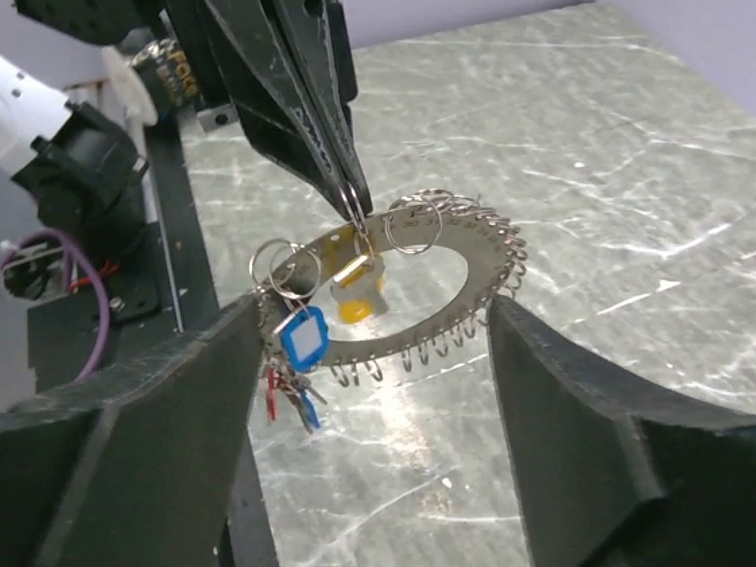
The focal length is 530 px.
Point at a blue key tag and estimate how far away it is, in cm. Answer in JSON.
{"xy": [305, 337], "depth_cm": 21.3}
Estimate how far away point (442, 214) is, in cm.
21.0
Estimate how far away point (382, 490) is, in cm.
40.0
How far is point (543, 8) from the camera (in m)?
0.910
